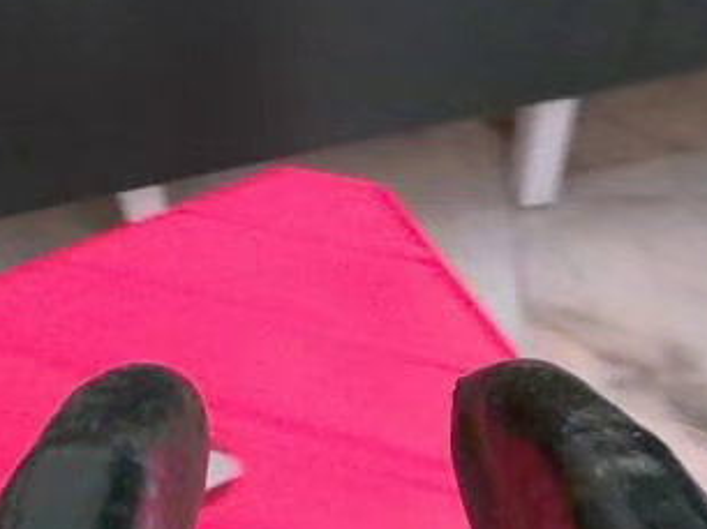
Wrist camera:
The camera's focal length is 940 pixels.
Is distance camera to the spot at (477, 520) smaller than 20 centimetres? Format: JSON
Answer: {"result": true}
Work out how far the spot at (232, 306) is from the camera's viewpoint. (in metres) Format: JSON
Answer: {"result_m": 0.394}
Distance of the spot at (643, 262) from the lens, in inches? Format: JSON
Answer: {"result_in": 37.8}
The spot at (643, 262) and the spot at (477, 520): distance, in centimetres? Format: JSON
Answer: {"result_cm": 90.8}
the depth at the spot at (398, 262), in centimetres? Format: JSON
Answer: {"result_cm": 41.0}
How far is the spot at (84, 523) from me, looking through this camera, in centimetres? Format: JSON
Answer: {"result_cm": 6.3}
